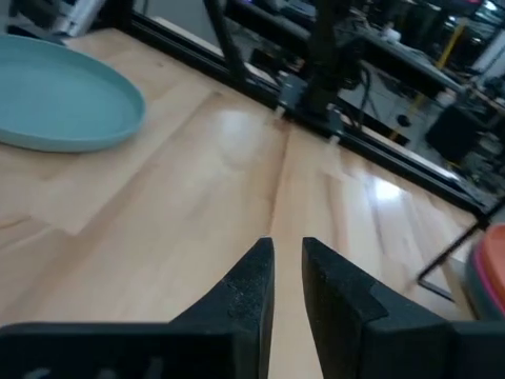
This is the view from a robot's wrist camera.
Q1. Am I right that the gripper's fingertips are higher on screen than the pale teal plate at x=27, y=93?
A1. no

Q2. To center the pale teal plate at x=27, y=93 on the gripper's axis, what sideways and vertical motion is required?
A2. 23.5 cm left, 3.0 cm up

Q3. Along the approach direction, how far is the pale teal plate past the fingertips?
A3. 24.3 cm

